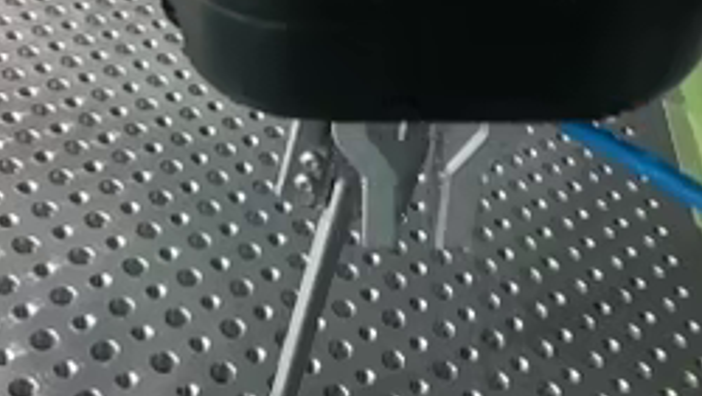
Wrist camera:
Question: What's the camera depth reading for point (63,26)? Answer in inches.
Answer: 17 in

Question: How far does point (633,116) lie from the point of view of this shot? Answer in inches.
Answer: 19 in

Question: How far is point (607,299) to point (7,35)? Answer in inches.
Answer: 12 in

